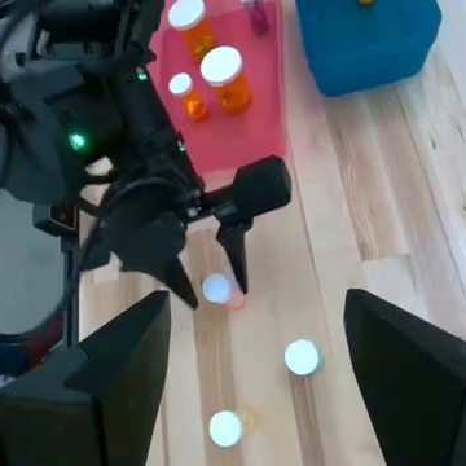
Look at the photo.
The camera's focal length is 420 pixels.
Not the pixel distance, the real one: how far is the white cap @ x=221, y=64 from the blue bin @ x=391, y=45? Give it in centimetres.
17.0
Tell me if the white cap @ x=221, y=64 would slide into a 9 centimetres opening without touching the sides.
Yes
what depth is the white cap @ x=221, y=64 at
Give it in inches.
17.8
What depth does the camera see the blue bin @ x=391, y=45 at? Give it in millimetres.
397
